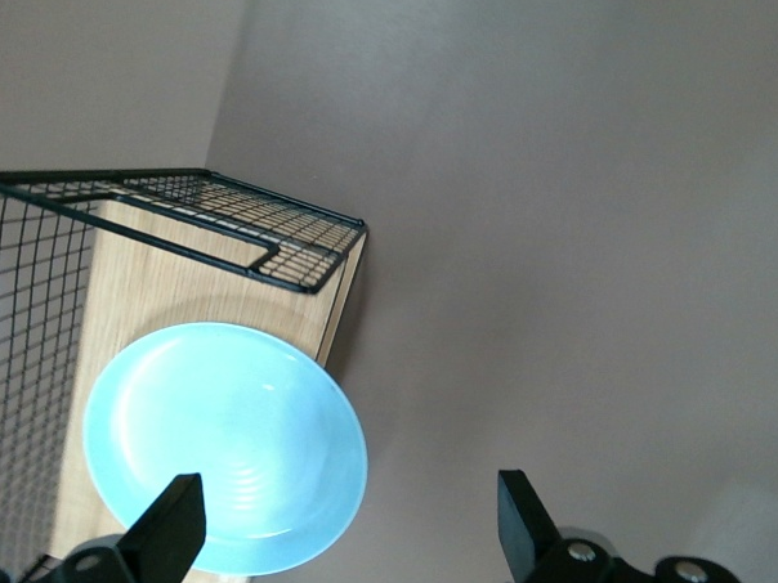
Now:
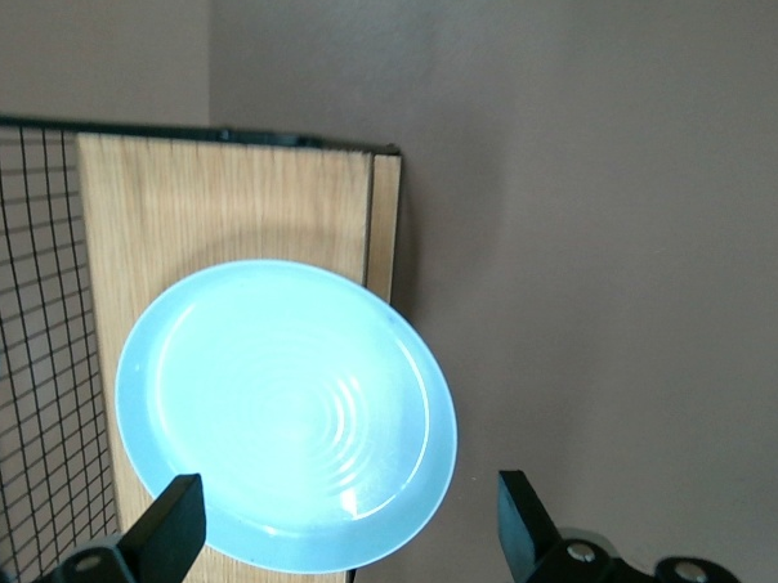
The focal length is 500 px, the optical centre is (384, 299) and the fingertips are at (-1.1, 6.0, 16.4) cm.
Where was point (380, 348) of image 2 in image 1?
[318, 408]
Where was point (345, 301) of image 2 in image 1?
[298, 369]
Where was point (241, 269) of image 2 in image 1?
[222, 327]
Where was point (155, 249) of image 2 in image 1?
[150, 289]
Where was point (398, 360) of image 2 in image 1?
[330, 419]
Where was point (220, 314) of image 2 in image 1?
[195, 356]
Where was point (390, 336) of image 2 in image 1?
[328, 401]
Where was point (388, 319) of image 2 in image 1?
[329, 390]
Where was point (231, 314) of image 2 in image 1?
[204, 358]
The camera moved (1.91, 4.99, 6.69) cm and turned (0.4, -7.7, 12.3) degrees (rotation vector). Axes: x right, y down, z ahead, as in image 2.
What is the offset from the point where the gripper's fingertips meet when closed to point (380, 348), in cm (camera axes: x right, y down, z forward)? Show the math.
Match in image 1: (318, 408)
Lens distortion: small
With the camera's turn undone = (318, 408) rotated by (-0.4, 7.7, -12.3) degrees = (410, 415)
Disparity in y = 415 − 348 = 67 px
Pixels from centre = 415 − 299 = 116 px
Depth = (focal length × move down − pixels from centre × move ahead) ÷ disparity = (500 × 4.99 − 116 × 6.69) ÷ 67 = (2495 − 776.04) ÷ 67 = 1718.96 ÷ 67 = 25.7 cm
Right of the camera = (x − centre x) × depth ÷ focal length = (380 − 384) × 25.7 ÷ 500 = -0.2 cm
Down from the camera = (y − centre y) × depth ÷ focal length = (348 − 299) × 25.7 ÷ 500 = 2.5 cm
From the fingertips = (right, down, depth) − fingertips = (-0.2, 2.5, 25.7) − (-1.1, 6.0, 16.4) = (0.9, -3.5, 9.3) cm
Would the fingertips close on that exact spot? no
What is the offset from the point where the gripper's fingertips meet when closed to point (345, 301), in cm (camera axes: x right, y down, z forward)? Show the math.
Match in image 1: (298, 369)
Lens distortion: small
With the camera's turn undone = (298, 369) rotated by (-0.4, 7.7, -12.3) degrees = (382, 381)
Disparity in y = 381 − 301 = 80 px
Pixels from centre = 381 − 299 = 82 px
Depth = (focal length × move down − pixels from centre × move ahead) ÷ disparity = (500 × 4.99 − 82 × 6.69) ÷ 80 = (2495 − 548.58) ÷ 80 = 1946.42 ÷ 80 = 24.3 cm
Right of the camera = (x − centre x) × depth ÷ focal length = (345 − 384) × 24.3 ÷ 500 = -1.9 cm
Down from the camera = (y − centre y) × depth ÷ focal length = (301 − 299) × 24.3 ÷ 500 = 0.1 cm
From the fingertips = (right, down, depth) − fingertips = (-1.9, 0.1, 24.3) − (-1.1, 6.0, 16.4) = (-0.8, -5.9, 7.9) cm
Would the fingertips close on that exact spot? no
